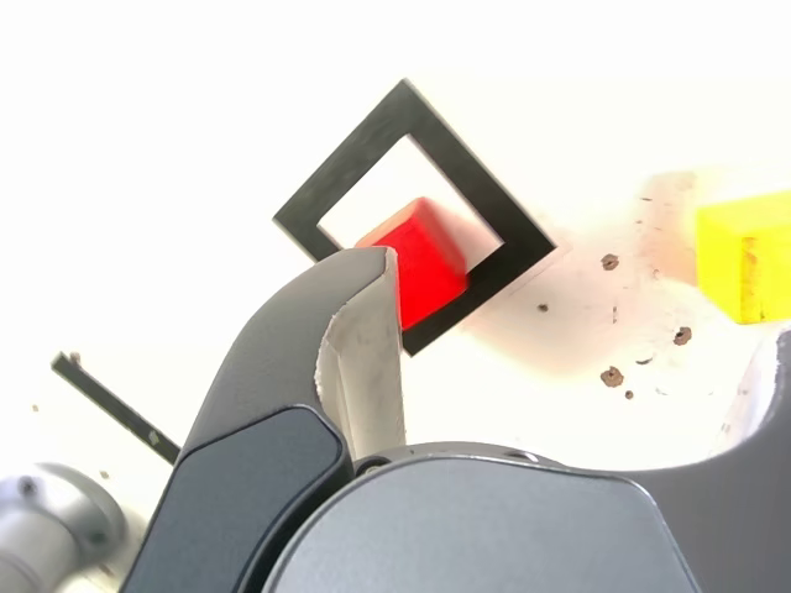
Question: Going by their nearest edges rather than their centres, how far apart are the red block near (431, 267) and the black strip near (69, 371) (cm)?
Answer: 20.8

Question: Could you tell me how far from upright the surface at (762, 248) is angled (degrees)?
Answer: 88

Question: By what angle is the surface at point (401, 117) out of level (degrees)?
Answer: 0

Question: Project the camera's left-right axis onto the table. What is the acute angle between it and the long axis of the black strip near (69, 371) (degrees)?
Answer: 45

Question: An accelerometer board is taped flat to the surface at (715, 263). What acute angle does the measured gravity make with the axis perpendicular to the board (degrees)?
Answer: 86

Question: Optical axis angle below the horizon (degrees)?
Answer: 65

